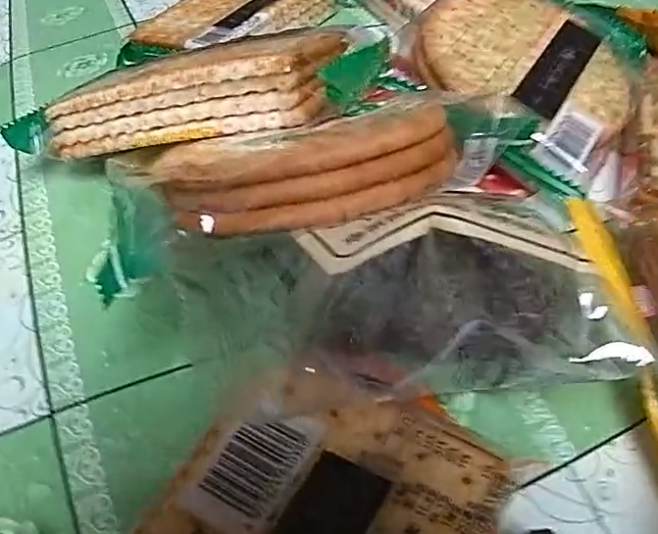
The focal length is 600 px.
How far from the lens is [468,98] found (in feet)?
0.560

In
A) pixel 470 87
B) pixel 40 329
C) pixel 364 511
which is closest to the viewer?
pixel 364 511

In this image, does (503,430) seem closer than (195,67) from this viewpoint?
Yes

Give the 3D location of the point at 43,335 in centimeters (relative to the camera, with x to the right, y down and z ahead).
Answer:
(-7.4, 1.6, 14.5)

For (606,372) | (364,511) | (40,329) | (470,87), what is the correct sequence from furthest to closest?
1. (470,87)
2. (40,329)
3. (606,372)
4. (364,511)

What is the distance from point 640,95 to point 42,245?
21.1 centimetres

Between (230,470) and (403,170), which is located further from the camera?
(403,170)

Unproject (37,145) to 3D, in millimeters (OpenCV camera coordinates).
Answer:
(-91, -42, 174)

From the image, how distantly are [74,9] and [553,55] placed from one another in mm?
238

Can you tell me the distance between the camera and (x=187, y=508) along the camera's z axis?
98mm

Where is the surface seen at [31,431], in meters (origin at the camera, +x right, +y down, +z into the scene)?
(-0.070, 0.037, 0.127)

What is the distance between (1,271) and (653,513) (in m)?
0.186

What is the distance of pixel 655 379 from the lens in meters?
0.120

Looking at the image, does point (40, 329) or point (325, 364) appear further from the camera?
point (40, 329)

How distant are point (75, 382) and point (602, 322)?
0.399 feet

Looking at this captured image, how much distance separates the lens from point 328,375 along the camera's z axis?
11.7cm

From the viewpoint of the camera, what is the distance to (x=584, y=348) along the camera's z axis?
0.116 metres

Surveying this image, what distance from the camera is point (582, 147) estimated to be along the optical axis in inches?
6.79

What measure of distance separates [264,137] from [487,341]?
0.067 metres

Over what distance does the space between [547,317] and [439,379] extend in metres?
0.025

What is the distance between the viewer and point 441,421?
112 mm

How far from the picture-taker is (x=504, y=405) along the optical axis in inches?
5.33

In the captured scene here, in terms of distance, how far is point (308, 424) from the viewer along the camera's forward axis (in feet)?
0.360
